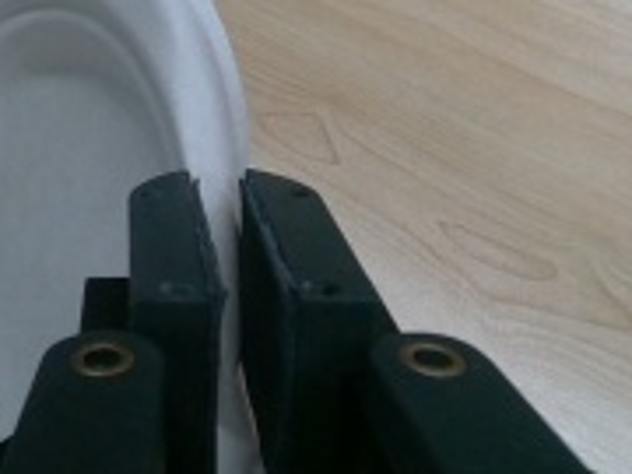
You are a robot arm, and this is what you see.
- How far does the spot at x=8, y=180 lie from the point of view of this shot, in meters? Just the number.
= 0.176
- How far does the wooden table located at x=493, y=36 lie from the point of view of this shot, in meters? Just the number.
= 0.282
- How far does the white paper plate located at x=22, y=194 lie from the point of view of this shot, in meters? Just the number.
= 0.174
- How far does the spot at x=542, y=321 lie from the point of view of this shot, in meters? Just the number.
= 0.248
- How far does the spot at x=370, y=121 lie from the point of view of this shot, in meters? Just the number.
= 0.267
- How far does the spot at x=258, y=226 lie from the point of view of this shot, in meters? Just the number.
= 0.094
